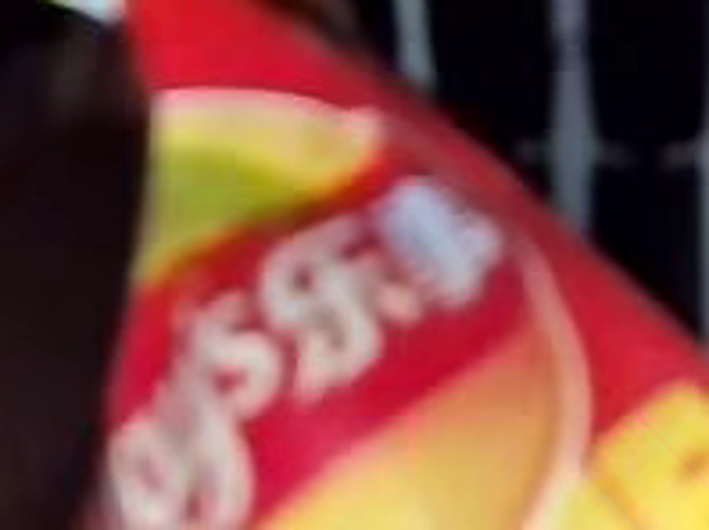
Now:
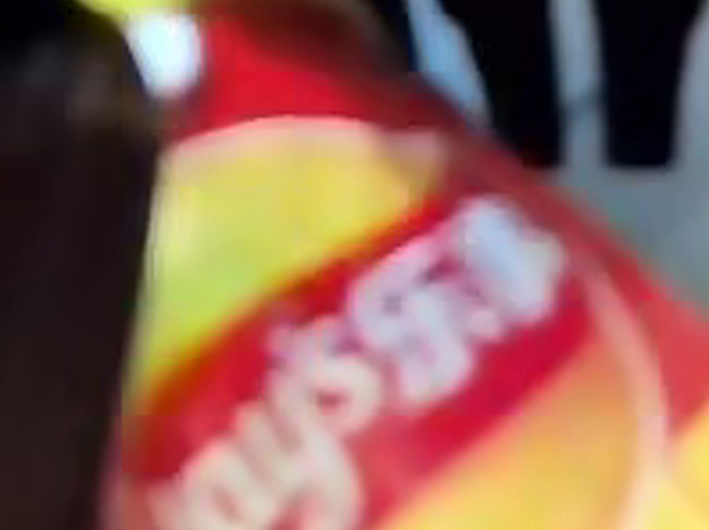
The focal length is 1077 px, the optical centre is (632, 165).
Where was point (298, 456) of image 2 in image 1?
moved
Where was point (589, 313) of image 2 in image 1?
moved
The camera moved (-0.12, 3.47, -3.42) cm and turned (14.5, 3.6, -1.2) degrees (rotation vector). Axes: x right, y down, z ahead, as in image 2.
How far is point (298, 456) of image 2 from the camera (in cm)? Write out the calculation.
Match in image 1: it moved, so can't triangulate
Estimated depth ≈ 8.3 cm
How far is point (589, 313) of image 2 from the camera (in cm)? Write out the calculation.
Match in image 1: it moved, so can't triangulate
Estimated depth ≈ 8.6 cm
